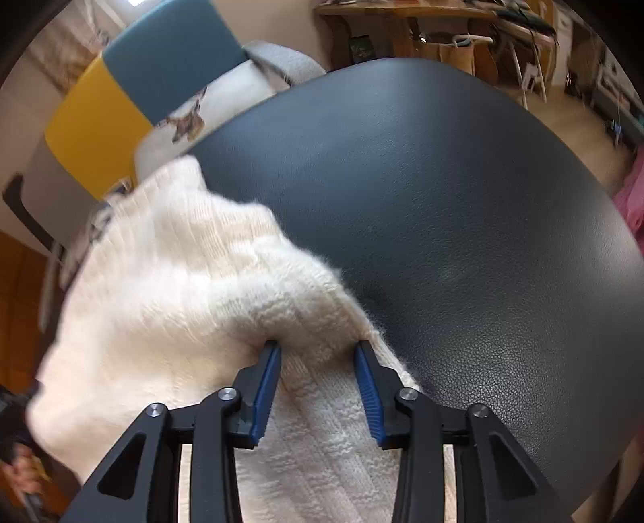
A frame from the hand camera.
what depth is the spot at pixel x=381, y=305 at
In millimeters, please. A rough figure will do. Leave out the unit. 148
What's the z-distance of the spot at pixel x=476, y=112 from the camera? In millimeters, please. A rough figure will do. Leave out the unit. 173
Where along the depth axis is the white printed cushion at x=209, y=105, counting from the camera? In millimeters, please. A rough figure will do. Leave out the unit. 486
